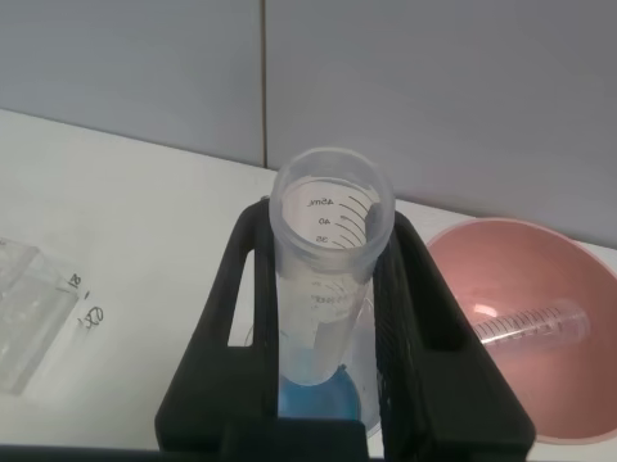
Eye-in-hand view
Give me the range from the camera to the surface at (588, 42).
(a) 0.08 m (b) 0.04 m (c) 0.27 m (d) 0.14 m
(c) 0.27 m
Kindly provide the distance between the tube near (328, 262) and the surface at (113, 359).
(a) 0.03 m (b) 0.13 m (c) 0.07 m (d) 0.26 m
(d) 0.26 m
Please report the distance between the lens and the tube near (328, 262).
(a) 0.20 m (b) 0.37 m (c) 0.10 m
(c) 0.10 m
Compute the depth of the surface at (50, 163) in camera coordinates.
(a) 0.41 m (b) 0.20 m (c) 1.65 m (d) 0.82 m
(a) 0.41 m
